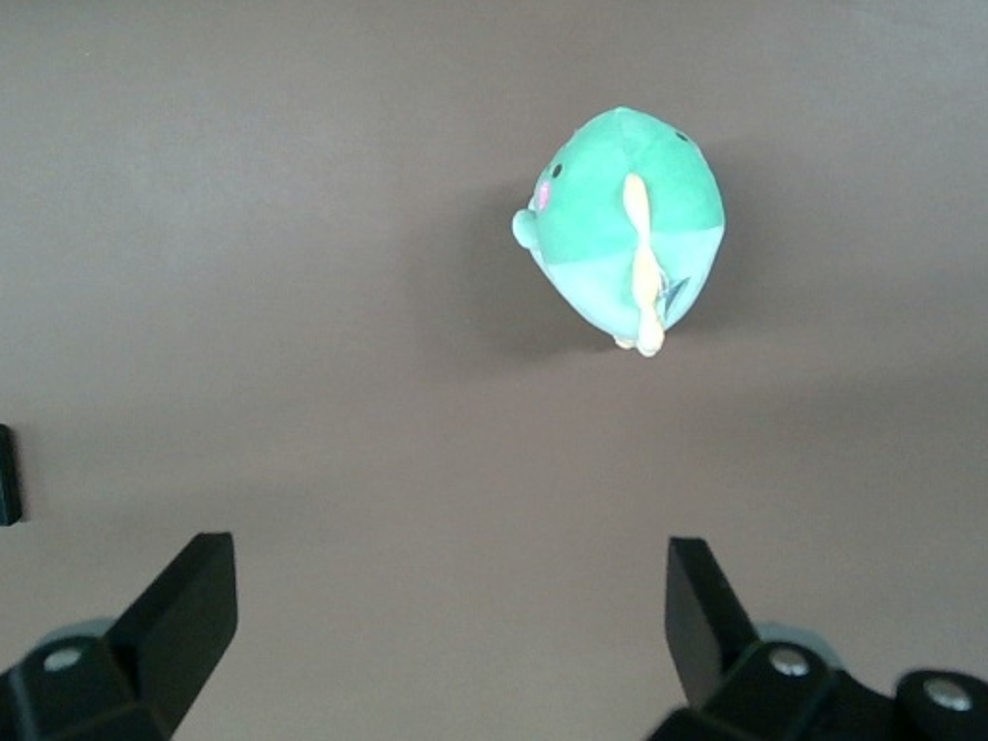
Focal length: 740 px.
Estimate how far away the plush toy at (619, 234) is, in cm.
39.8
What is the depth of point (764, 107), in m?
0.53
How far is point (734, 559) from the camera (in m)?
0.57
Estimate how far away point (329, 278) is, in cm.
57.1
